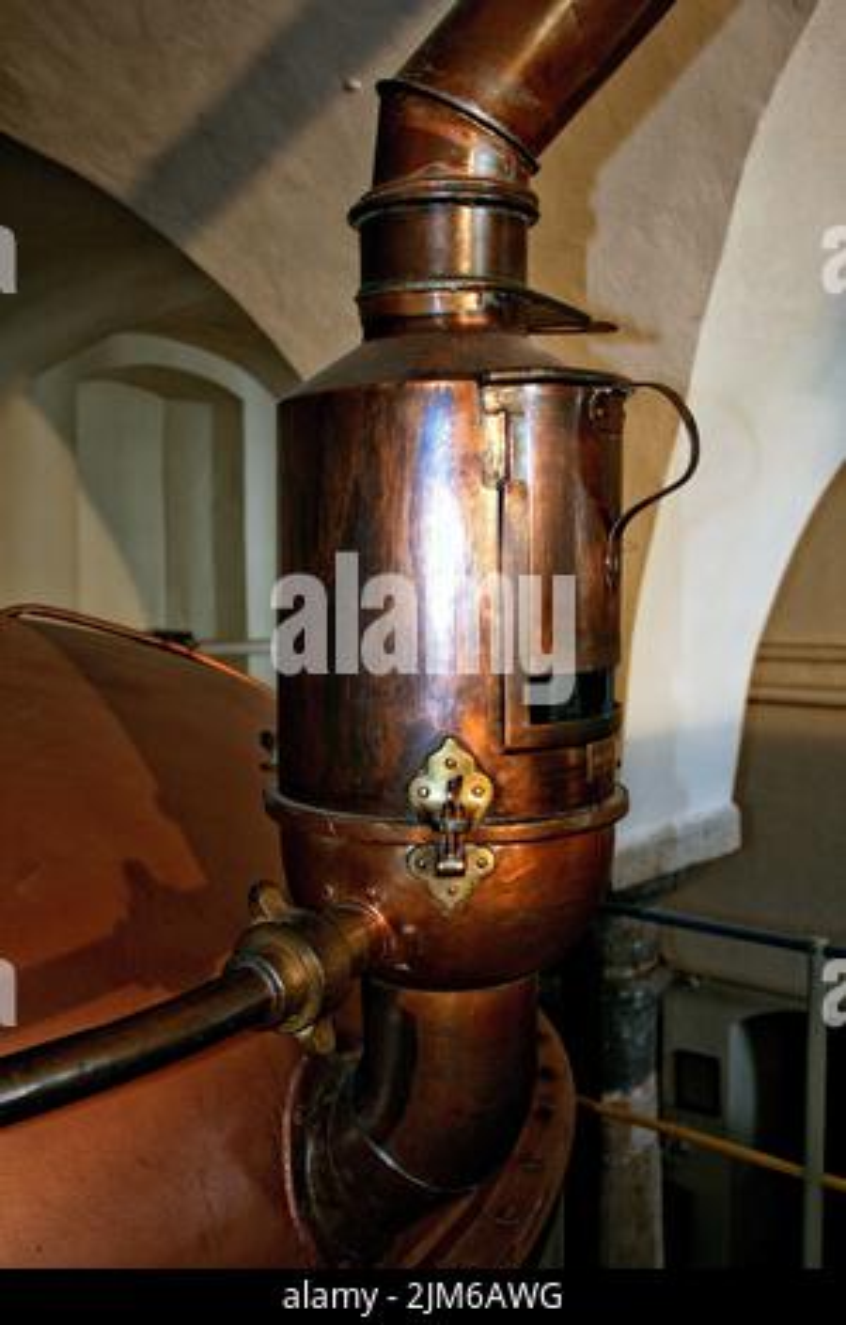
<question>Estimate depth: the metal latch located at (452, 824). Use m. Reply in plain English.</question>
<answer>Roughly 1.65 m.</answer>
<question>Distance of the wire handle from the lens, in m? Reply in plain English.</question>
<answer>It's 1.77 m away.</answer>
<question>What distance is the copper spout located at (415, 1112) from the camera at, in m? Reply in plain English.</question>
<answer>Roughly 1.78 m.</answer>
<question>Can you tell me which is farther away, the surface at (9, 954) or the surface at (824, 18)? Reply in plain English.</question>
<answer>Probably the surface at (824, 18).</answer>
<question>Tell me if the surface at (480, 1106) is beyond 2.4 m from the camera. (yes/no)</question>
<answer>no</answer>
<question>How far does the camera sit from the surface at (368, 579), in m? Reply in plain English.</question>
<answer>It's about 1.69 m away.</answer>
